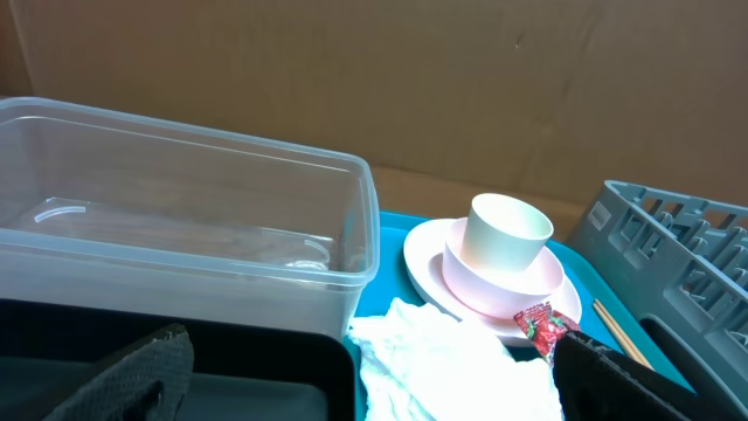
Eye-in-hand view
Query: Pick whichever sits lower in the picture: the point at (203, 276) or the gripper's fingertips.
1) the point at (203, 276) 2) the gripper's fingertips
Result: 2)
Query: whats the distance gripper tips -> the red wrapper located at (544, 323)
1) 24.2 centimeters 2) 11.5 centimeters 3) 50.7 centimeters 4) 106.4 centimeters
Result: 1)
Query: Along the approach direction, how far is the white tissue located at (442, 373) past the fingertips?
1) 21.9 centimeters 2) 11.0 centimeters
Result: 2)
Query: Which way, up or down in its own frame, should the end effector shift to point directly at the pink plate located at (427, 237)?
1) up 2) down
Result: 2)
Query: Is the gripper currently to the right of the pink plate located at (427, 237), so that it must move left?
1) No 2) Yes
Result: 1)
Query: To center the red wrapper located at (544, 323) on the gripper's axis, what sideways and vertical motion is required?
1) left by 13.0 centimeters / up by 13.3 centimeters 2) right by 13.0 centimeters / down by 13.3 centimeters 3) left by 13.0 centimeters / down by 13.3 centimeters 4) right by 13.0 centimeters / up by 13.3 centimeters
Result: 2)
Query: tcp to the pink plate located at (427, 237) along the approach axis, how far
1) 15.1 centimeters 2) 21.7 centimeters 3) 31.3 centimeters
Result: 3)
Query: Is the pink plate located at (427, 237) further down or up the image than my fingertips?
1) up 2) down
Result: 1)
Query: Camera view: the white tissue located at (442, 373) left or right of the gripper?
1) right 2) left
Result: 1)
